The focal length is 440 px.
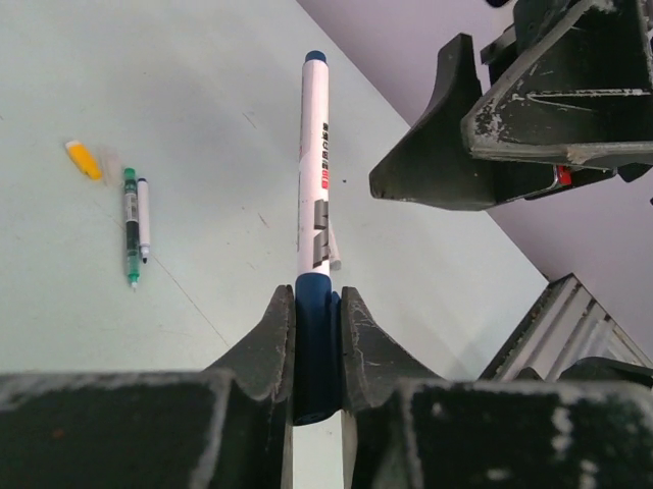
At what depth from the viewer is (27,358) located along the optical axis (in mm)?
303

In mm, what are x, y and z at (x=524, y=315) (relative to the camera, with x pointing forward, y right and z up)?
(559, 255, -91)

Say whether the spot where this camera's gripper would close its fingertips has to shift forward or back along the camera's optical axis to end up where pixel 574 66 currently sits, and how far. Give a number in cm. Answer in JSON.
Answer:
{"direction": "forward", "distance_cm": 2.0}

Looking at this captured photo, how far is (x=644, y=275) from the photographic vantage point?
578 mm

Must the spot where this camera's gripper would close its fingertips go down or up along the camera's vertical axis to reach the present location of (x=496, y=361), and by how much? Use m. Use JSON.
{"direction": "down", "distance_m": 0.114}

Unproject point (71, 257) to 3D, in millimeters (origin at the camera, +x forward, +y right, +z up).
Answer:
(351, -204, -10)

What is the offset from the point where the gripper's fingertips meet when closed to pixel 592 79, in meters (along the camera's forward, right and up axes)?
(0.019, 0.105, 0.082)

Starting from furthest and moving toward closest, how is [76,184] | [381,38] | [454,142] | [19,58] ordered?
[381,38]
[19,58]
[76,184]
[454,142]

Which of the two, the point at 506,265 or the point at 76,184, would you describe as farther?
the point at 506,265

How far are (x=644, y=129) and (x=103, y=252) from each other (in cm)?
36.8

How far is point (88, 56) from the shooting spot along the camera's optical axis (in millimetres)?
462

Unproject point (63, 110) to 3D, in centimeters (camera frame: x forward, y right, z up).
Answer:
(41.6, -25.0, 12.8)

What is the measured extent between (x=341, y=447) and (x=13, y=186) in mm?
347

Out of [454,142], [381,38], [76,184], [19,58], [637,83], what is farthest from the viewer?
[381,38]

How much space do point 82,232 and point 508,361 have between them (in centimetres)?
45.7

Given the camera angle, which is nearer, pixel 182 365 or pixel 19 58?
pixel 182 365

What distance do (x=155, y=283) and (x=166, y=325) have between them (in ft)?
0.126

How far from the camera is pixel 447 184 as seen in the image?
22.2cm

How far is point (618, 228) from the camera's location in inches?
22.71

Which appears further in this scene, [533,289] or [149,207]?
[533,289]

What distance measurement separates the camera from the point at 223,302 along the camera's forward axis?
1.271ft

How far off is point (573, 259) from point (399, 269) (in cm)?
30.6

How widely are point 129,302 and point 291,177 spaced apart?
225mm

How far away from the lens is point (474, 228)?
0.600 meters

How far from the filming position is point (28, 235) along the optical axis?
34.5 cm

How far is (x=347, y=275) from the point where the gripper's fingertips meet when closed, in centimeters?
31.5

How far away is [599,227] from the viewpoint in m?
0.591
